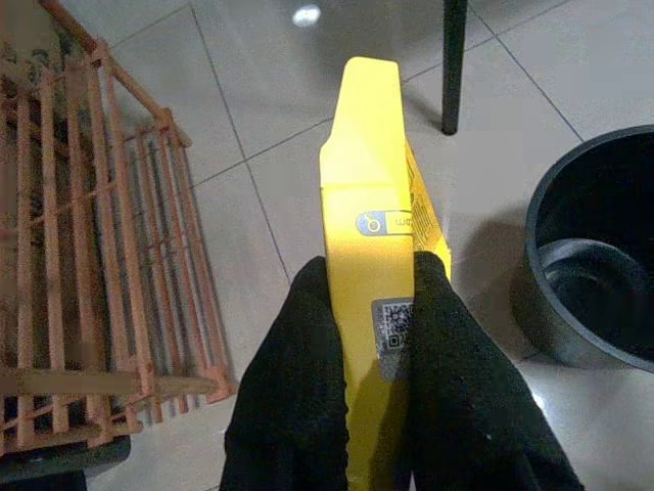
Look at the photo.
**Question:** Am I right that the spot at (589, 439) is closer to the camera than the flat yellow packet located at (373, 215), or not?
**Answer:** no

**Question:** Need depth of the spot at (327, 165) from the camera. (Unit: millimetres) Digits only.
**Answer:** 86

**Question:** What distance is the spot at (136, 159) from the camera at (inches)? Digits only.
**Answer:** 37.0

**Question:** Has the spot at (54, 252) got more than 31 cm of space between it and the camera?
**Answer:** yes

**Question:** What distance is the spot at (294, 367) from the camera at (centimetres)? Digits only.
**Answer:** 6.3

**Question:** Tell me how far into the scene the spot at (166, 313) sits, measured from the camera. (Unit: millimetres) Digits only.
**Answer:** 726

